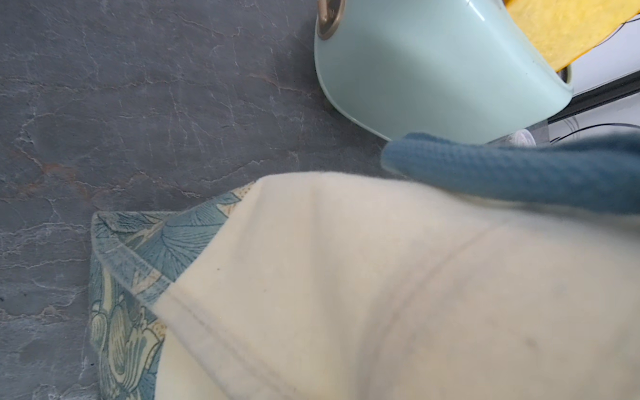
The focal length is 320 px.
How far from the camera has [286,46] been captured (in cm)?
33.6

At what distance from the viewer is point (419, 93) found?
297 millimetres

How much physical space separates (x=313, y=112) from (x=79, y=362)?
273 mm

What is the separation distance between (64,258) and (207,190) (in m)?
0.102

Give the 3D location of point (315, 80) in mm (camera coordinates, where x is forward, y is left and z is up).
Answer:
(350, 5, 116)

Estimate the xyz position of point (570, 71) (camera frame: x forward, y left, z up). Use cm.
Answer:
(32.5, -24.6, 11.7)

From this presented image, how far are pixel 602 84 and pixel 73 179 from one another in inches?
36.09

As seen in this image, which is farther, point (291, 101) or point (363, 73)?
point (291, 101)

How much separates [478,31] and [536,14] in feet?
0.228

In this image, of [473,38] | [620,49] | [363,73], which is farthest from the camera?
[620,49]

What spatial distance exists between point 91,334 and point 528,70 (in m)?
0.371

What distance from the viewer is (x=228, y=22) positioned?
30.3cm

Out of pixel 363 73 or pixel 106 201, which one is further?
pixel 363 73

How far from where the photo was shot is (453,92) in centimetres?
29.4

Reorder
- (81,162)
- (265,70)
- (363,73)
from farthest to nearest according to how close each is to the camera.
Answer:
(265,70) → (363,73) → (81,162)

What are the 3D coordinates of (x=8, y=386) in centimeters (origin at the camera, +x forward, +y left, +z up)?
(17.2, 17.5, -9.9)

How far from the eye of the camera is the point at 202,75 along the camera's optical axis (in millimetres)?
278

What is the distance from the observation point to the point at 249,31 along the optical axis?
0.314 meters

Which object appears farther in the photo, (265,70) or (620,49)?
(620,49)

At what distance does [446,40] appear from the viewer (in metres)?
0.249

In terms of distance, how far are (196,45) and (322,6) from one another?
0.386 ft

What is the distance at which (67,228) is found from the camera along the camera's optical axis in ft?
0.667

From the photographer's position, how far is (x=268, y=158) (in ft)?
0.979
